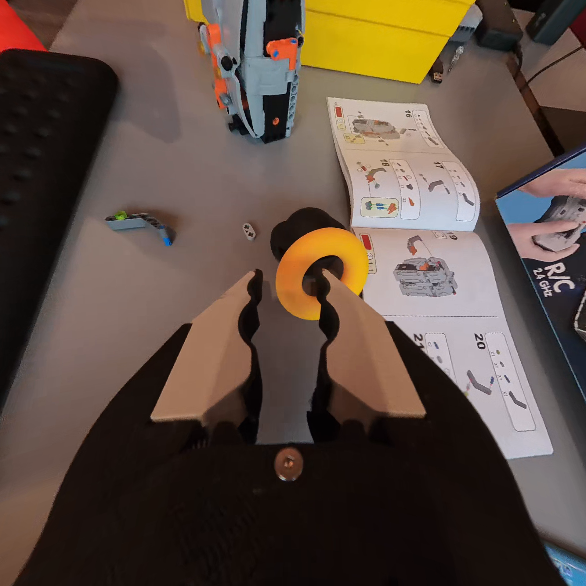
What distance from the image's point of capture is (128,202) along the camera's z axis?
20.7 cm

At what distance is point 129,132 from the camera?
0.234 meters

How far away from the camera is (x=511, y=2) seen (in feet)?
6.455

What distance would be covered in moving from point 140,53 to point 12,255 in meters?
0.271

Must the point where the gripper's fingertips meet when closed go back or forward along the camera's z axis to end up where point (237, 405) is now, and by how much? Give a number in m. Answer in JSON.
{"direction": "back", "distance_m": 0.084}

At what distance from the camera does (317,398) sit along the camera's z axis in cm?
17.0

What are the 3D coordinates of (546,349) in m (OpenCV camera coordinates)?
(0.211, 0.047, 0.205)

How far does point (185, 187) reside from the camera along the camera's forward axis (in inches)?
8.65

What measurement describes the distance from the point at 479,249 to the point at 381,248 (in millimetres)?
95

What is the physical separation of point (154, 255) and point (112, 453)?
168mm

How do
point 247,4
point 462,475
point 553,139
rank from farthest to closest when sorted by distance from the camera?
point 553,139 → point 247,4 → point 462,475

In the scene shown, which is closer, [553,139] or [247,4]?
[247,4]

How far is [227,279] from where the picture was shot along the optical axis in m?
0.194

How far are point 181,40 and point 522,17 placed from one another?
0.587 metres

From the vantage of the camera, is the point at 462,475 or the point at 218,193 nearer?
the point at 462,475

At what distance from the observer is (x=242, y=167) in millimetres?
237

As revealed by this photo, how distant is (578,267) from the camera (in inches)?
6.99

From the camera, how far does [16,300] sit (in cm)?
15.6

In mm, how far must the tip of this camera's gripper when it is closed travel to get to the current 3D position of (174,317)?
93

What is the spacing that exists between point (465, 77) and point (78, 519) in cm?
53.3

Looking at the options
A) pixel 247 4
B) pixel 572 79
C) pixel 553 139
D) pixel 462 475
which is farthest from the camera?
pixel 572 79

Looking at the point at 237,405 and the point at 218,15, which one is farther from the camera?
the point at 218,15

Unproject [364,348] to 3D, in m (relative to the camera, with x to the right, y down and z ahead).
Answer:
(0.024, 0.019, 0.083)

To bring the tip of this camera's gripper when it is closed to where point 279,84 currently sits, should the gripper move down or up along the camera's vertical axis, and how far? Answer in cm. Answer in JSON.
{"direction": "up", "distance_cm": 15.5}

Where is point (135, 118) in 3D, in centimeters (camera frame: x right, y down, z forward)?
(-15.4, -17.1, 24.1)

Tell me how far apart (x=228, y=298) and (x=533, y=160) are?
1.314 ft

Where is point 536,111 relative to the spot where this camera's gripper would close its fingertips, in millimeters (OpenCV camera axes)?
(336, -236, 184)
